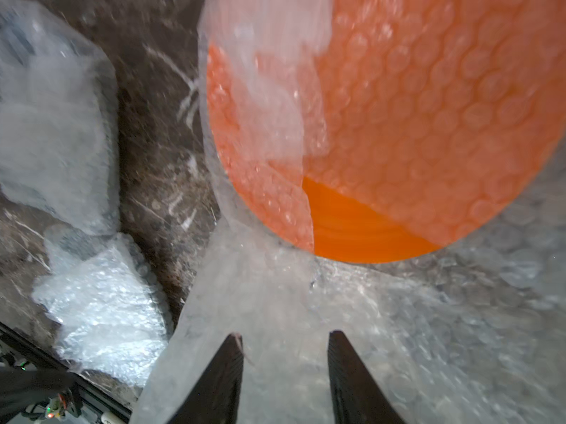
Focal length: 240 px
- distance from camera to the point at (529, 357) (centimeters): 12.5
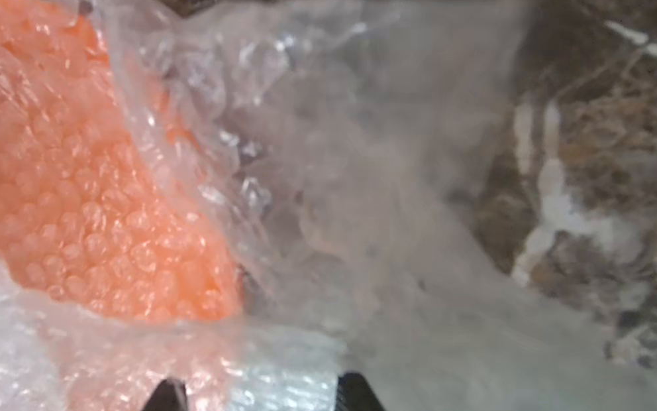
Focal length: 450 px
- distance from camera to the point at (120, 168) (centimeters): 11.4
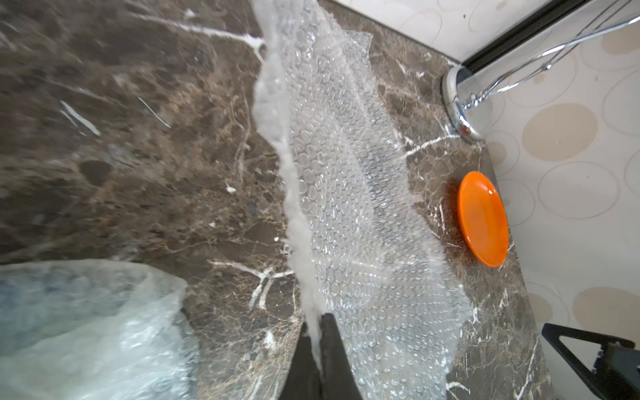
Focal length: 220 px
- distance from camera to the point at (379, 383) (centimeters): 22.8
